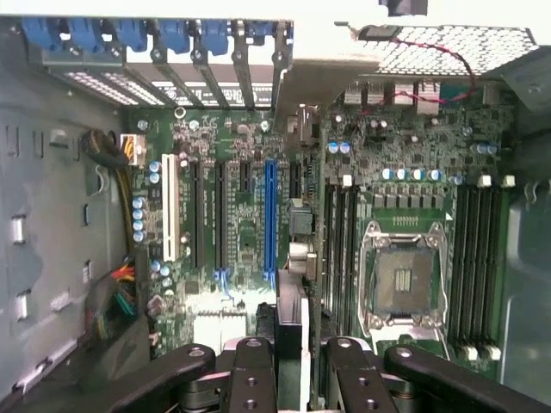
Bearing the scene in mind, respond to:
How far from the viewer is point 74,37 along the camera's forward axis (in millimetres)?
156

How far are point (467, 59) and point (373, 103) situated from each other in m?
0.071

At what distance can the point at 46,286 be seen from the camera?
0.185 meters

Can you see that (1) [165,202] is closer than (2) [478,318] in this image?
Yes

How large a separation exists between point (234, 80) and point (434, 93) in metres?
0.152

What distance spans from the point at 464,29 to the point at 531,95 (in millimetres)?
92

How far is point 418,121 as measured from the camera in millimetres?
282

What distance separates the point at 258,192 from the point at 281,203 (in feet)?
0.071

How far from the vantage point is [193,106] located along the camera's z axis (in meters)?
0.272

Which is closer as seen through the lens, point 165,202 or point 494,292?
point 165,202

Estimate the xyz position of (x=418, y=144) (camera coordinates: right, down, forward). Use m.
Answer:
(0.121, -0.056, 0.284)

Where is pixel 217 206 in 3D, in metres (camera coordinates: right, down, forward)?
(-0.047, -0.004, 0.279)

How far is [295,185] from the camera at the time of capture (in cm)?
28.1

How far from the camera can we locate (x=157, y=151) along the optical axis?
0.916 ft

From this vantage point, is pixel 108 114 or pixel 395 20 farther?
pixel 108 114

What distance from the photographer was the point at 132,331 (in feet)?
0.793

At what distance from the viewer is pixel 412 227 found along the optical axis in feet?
0.952

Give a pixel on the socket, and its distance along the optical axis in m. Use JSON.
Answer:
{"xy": [405, 279], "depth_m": 0.294}
